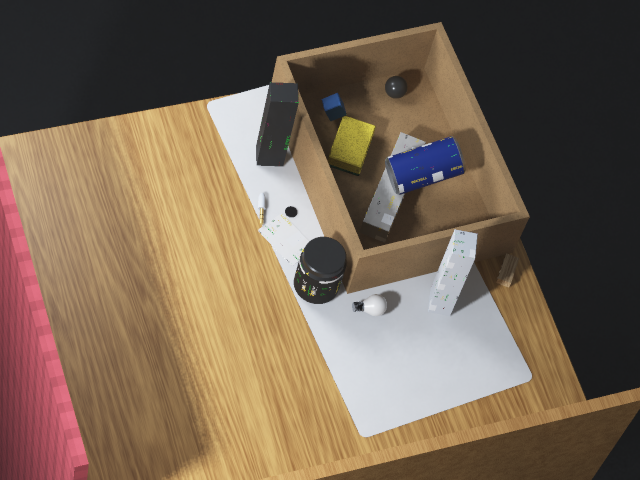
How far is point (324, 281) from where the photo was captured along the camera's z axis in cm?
308.8

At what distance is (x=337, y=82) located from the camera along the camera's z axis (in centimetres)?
336.4

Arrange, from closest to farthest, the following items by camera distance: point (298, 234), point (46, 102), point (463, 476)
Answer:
point (463, 476) → point (298, 234) → point (46, 102)

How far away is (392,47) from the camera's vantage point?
10.910 ft

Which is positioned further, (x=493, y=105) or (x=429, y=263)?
(x=493, y=105)

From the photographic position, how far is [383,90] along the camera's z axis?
3.387 m

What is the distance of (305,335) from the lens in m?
3.130

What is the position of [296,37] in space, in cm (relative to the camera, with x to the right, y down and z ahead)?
(-5.4, -46.2, 443.0)

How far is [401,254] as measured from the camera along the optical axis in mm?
3117

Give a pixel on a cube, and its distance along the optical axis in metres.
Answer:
(334,107), 3.291 metres

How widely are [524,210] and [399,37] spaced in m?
0.383

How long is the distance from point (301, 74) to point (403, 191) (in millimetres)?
280

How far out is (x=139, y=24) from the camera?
14.384 ft

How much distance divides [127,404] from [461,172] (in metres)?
0.674

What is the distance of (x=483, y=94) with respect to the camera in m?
4.426

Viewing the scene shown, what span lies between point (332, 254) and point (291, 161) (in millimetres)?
261

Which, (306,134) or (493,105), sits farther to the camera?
(493,105)

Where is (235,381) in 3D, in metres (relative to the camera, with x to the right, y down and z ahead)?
(-0.134, 0.224, 3.071)

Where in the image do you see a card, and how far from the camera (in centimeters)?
(284, 238), 321.2 centimeters
